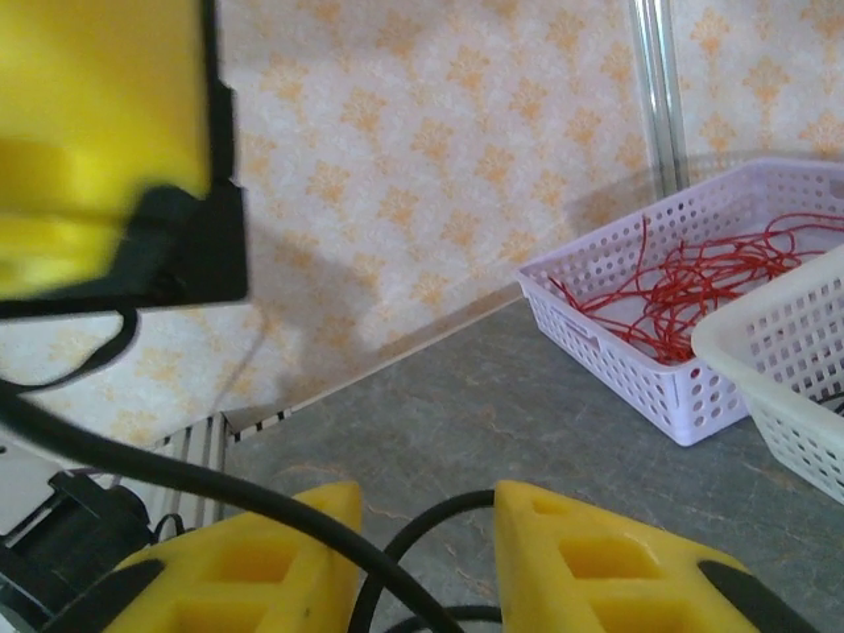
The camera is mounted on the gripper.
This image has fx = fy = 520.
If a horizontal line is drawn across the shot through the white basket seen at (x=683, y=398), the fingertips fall below it.
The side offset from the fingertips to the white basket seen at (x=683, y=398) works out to 18 cm to the right.
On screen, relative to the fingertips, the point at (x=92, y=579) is lower.
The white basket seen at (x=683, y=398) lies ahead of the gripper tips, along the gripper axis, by 23 cm.
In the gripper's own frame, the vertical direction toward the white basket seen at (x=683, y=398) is down.
